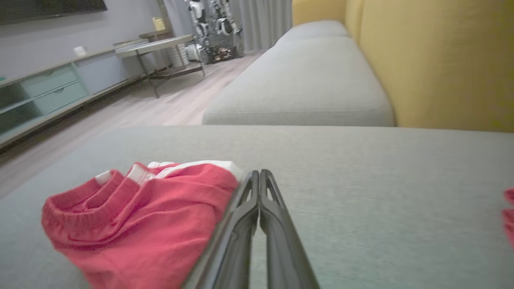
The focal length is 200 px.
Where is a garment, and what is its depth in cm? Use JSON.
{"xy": [129, 224], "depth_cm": 19.4}
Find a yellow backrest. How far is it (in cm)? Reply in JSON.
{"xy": [436, 43], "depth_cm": 35.2}
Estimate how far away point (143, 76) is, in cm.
272.7
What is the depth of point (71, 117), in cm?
200.1
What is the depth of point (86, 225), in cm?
18.9
